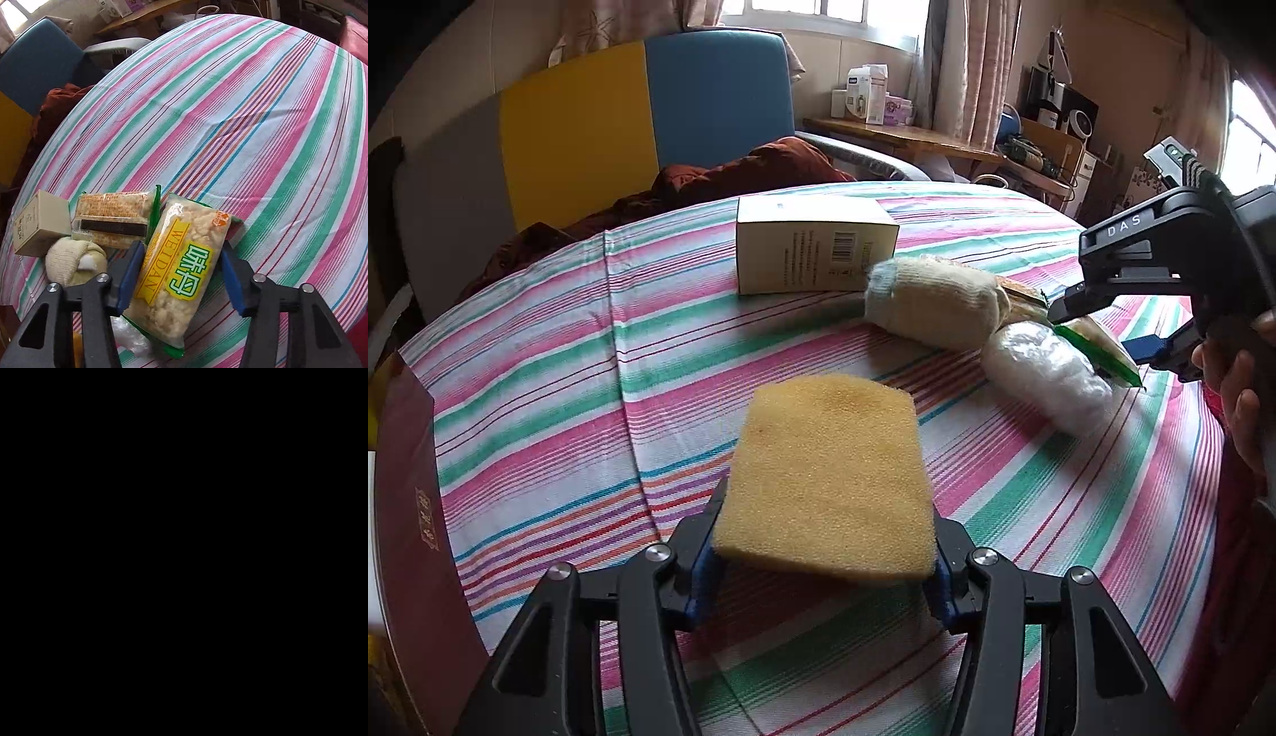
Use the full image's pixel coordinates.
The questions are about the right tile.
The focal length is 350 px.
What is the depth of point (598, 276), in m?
0.22
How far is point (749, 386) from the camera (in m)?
0.16
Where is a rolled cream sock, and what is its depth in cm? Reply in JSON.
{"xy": [935, 301], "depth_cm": 15.7}
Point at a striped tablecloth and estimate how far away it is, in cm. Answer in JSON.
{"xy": [556, 362], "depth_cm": 15.8}
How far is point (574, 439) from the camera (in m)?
0.13
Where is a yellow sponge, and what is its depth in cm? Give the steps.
Pixel: (828, 481)
Edge pixels: (732, 459), (933, 490)
Span in pixels = sqrt((933 - 732)**2 + (490 - 459)**2) = 203 px
Actual span ~ 5.5 cm
Depth = focal length * actual span / span in pixels = 350 * 5.5 / 203 = 9.5 cm
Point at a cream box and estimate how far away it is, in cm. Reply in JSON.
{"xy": [815, 248], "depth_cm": 19.2}
